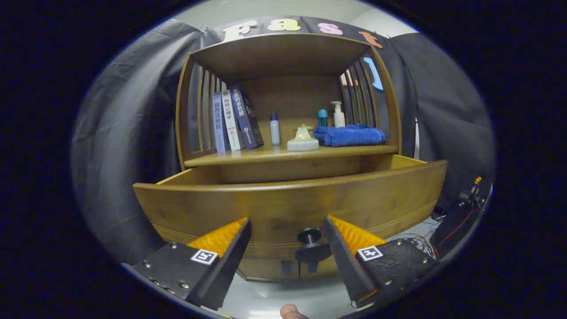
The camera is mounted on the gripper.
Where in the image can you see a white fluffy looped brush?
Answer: can't see any white fluffy looped brush
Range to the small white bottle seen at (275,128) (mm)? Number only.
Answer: 525
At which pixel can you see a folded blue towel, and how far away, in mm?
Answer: (349,135), 331 mm
